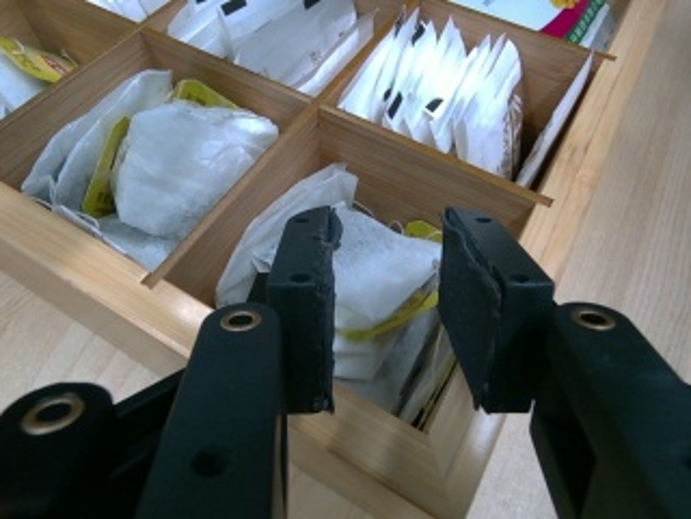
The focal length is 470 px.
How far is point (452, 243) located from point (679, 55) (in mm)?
285

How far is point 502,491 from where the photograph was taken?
15.3cm

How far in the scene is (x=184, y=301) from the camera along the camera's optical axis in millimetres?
104

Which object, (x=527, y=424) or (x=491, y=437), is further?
(x=527, y=424)

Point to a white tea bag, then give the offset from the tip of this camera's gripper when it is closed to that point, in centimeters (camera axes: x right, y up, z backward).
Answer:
[385, 260], offset (0.4, -0.5, -2.0)

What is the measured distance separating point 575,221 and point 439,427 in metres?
0.064

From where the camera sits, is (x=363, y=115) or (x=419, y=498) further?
(x=363, y=115)

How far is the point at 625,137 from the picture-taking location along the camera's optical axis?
0.781 feet

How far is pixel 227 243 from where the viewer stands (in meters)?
0.124

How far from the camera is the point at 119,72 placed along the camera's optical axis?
155 millimetres

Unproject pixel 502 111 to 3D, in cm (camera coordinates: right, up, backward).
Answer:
(5.2, 4.9, -15.3)

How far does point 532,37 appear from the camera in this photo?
158 mm

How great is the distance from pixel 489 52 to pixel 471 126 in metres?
0.035

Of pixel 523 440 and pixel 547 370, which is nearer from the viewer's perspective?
pixel 547 370

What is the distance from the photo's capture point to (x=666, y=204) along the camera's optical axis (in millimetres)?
216

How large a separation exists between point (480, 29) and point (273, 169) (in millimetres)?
93

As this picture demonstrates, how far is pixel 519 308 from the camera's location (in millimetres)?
68

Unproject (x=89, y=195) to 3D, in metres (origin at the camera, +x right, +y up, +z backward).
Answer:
(-0.075, 0.019, -0.139)
